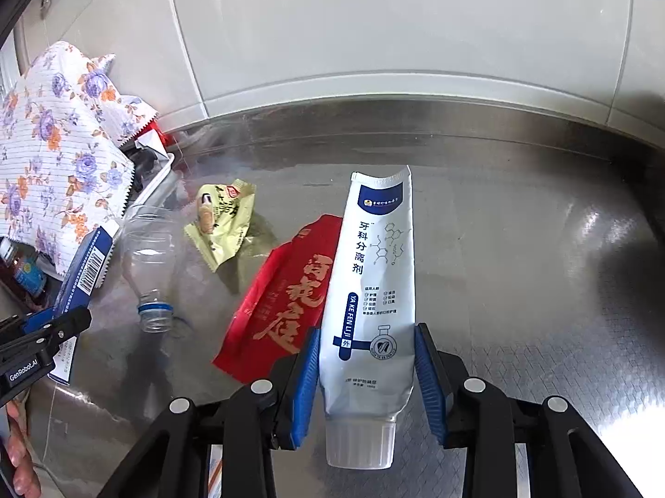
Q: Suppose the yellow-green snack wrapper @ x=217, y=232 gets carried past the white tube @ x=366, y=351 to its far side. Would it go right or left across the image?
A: right
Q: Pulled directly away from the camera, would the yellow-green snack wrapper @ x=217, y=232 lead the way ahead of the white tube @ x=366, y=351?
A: yes
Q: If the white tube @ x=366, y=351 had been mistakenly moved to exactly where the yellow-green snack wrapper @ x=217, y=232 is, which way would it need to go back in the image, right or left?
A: right
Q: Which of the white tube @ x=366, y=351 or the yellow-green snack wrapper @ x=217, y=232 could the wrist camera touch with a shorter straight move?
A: the white tube
